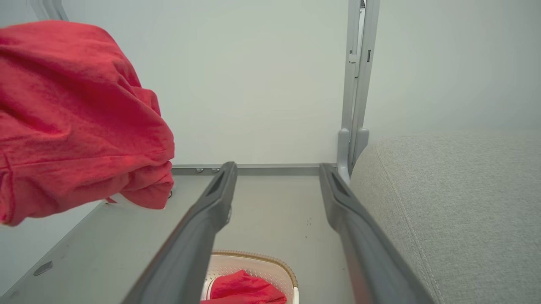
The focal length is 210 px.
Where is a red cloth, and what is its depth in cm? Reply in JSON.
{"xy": [237, 285], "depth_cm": 47.6}
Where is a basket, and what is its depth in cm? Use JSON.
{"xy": [265, 267], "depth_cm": 47.1}
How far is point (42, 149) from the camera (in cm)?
11.9
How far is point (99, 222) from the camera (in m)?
0.827
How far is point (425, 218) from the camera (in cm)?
28.9
